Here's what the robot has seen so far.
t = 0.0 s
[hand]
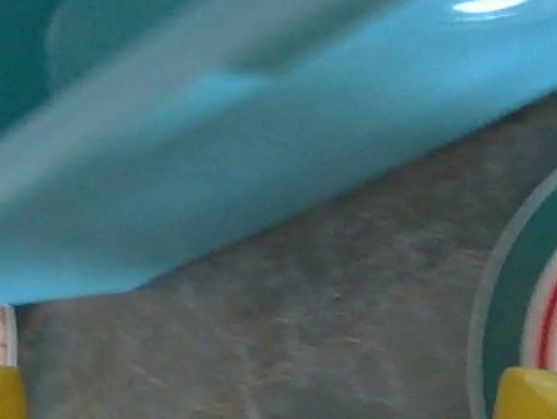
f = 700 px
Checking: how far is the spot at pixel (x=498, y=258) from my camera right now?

24.6 centimetres

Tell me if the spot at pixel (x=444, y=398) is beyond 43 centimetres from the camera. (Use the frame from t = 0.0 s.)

No

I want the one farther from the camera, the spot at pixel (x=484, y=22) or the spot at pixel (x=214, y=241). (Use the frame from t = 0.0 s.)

The spot at pixel (x=214, y=241)

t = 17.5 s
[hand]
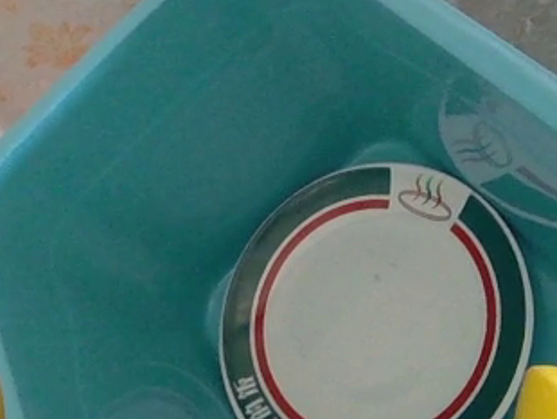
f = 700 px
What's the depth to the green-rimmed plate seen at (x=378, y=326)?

38.8 centimetres

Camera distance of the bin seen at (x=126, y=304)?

40.0 centimetres

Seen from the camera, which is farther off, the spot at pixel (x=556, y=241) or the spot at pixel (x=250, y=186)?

The spot at pixel (x=250, y=186)

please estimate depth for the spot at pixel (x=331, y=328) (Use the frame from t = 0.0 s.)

30.1 centimetres

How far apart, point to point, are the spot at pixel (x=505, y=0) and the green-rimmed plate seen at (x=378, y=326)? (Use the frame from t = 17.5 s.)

23.0 centimetres

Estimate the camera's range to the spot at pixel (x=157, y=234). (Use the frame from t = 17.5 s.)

41.5 centimetres

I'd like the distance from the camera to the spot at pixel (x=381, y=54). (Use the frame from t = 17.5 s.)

31.4 centimetres

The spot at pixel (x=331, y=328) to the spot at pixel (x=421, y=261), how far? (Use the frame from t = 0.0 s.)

4.9 centimetres

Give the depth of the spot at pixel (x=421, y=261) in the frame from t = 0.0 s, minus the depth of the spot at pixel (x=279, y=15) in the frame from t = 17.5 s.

-6.9 centimetres

